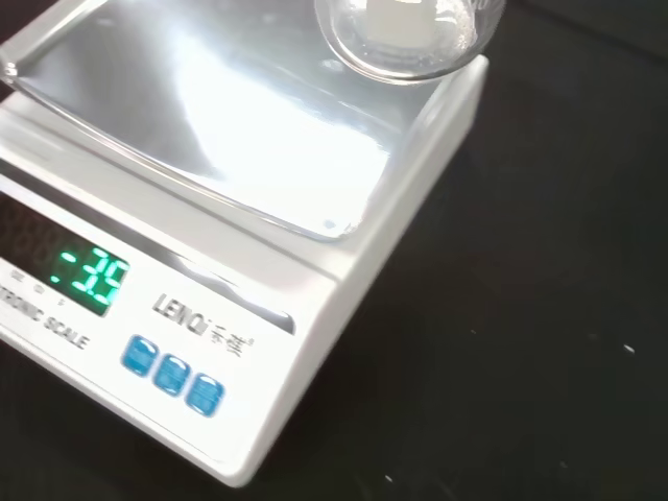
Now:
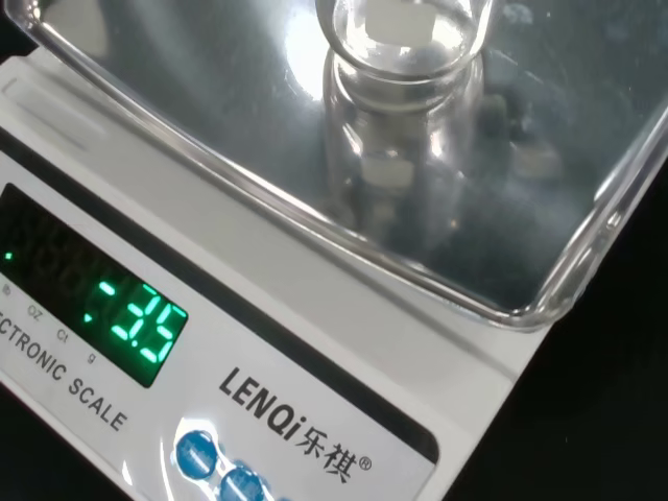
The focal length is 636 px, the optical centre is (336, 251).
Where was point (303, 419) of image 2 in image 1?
[209, 320]
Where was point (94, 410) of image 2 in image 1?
[64, 337]
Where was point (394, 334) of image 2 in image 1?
[266, 262]
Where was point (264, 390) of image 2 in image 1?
[183, 306]
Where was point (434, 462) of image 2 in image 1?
[293, 334]
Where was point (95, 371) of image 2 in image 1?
[64, 310]
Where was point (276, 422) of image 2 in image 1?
[192, 325]
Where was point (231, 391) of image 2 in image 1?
[160, 310]
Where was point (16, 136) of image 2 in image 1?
out of view
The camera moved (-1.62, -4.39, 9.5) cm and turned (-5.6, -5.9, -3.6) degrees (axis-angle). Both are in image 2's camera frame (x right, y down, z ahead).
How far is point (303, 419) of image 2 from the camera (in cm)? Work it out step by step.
In image 1: (209, 320)
Lens distortion: small
Without the rotation = (209, 320) rotated by (5.6, 5.9, 3.6) degrees = (274, 251)
Disparity in y = 251 - 419 = -168 px
Pixels from centre = 251 - 251 = 0 px
Depth = (focal length * move down - pixels from centre * move ahead) / disparity = (636 * (-4.39) - 0 * 9.5) / (-168) = (-2792.04 - 0) / (-168) = -2792.04 / (-168) = 16.6 cm
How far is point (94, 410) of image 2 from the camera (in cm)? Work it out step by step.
In image 1: (64, 337)
Lens distortion: small
Without the rotation = (64, 337) rotated by (5.6, 5.9, 3.6) degrees = (137, 258)
Disparity in y = 258 - 410 = -152 px
Pixels from centre = 258 - 251 = 7 px
Depth = (focal length * move down - pixels from centre * move ahead) / disparity = (636 * (-4.39) - 7 * 9.5) / (-152) = (-2792.04 - 66.5) / (-152) = -2858.54 / (-152) = 18.8 cm
